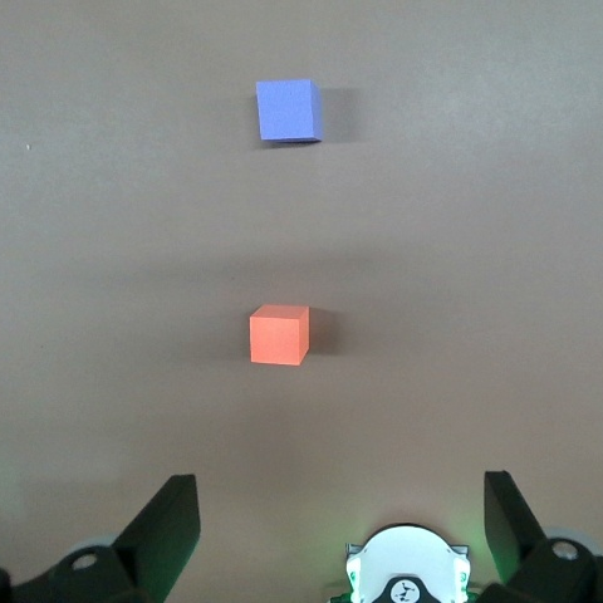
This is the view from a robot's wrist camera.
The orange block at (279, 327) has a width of 0.071 m.
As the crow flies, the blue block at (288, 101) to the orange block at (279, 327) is 0.260 m.
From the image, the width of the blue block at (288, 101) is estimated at 0.067 m.
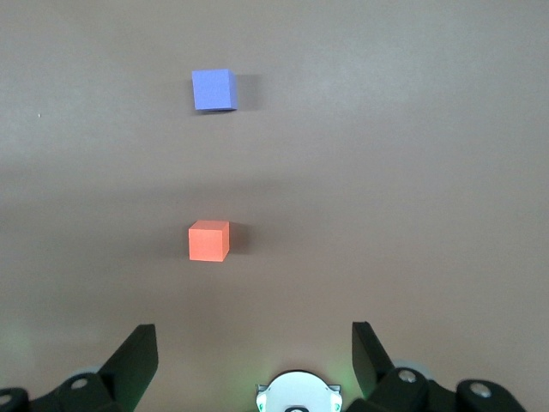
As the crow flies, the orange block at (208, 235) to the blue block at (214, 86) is 0.256 m.
